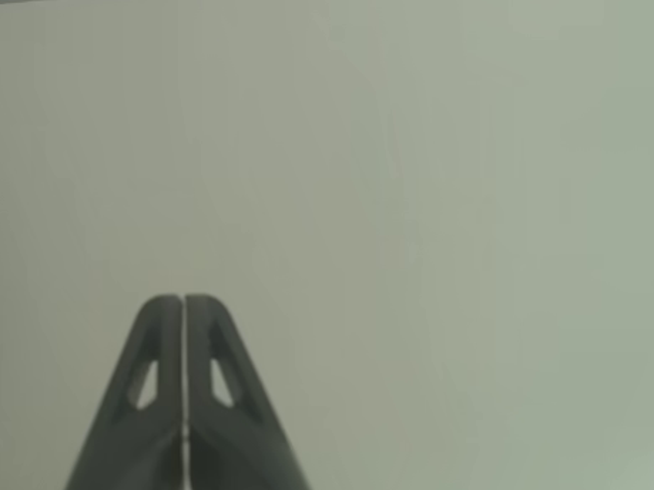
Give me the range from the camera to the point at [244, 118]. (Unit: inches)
26.8
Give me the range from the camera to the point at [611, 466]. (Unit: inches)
42.3
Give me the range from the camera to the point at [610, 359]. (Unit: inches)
36.6
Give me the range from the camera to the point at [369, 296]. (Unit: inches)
32.4
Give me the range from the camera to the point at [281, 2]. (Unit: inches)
24.8
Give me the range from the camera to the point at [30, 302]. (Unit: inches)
29.5
